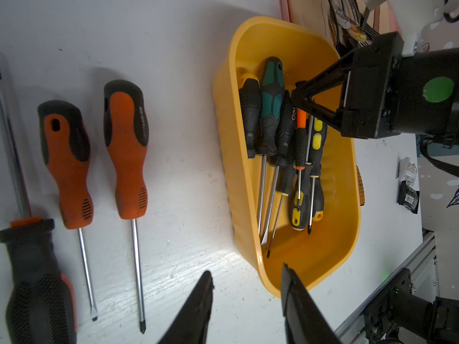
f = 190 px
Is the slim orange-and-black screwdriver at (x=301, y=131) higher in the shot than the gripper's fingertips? yes
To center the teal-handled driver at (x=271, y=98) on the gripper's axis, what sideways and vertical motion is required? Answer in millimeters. right by 27 mm; up by 57 mm
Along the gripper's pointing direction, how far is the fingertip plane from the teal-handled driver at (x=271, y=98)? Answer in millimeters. around 161 mm
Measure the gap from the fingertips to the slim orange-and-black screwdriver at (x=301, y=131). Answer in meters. around 0.18 m
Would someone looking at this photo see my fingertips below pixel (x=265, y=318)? no
